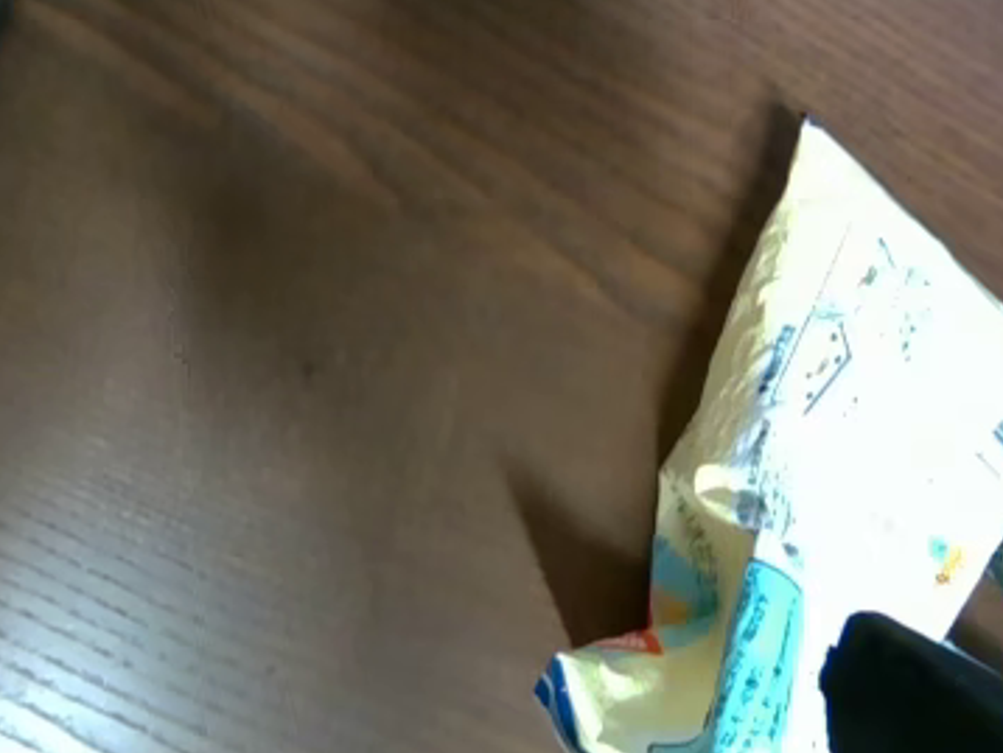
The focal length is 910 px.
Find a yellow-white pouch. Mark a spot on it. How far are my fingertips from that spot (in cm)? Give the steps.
Where the fingertips would meet: at (370, 667), depth ≈ 9.5 cm
Yellow-white pouch: at (892, 401), depth ≈ 24.8 cm
Forward = object depth - fingertip depth = 24.8 - 9.5 = 15.3 cm
Right of the fingertips ≈ 14.1 cm
Down from the fingertips ≈ -1.8 cm
Distance = sqrt(forward^2 + right^2 + down^2) = sqrt(15.3^2 + 14.1^2 + (-1.8)^2) = 20.9 cm
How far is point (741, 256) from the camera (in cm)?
29.4
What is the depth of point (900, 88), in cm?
30.8
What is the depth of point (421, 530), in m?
0.27
